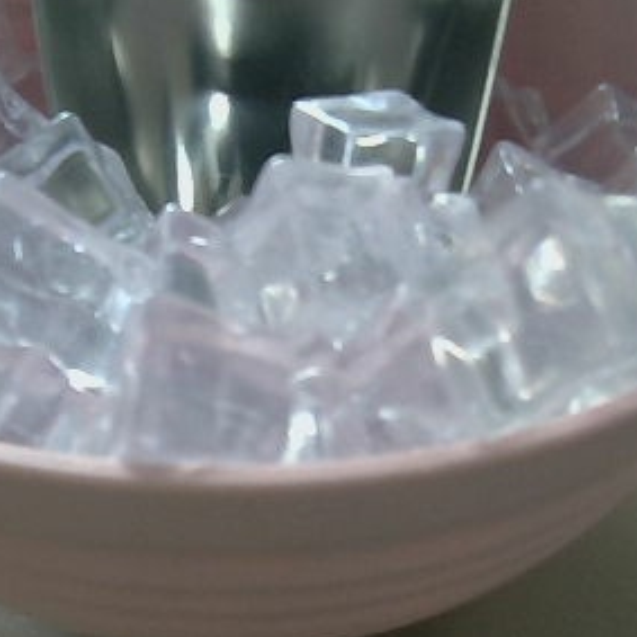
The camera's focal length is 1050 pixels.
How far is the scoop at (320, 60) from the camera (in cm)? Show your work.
Real size ~ 9.3 cm
Edge pixels: (43, 60), (496, 60)
Size in the image = 496 - 43 = 453 px
Distance from the camera = focal length * real size / size in the image = 1050 * 9.3 / 453 = 21.6 cm
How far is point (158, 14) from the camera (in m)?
0.207
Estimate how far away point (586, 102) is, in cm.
21.2
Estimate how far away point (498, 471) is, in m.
0.126
